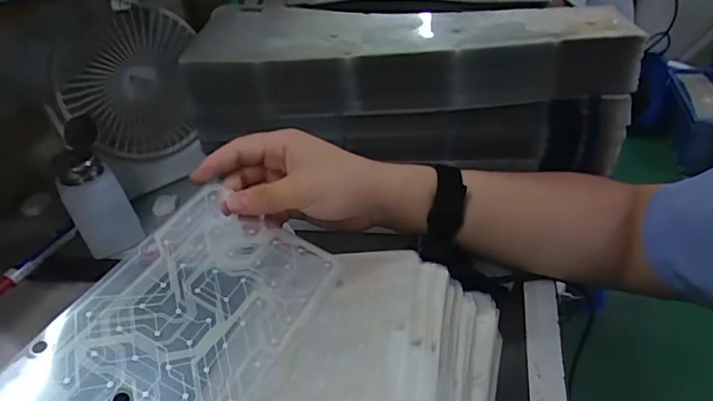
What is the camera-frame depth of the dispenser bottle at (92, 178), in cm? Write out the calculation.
Edges: (65, 124), (124, 252)
Actual size parallel to the image plane ≈ 14.0 cm
Size in pixels = √((124 − 65)² + (252 − 124)²) = 141 px
Focal length ≈ 490 px
Depth = focal length × actual size ÷ size in pixels = 490 × 14.0 ÷ 141 = 48.7 cm
